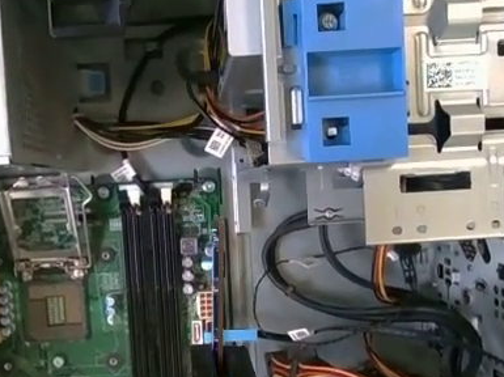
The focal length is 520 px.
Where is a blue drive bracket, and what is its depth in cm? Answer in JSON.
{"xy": [343, 18], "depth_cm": 19.6}
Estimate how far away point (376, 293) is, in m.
0.323
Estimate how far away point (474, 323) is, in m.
0.316
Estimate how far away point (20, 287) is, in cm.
36.0
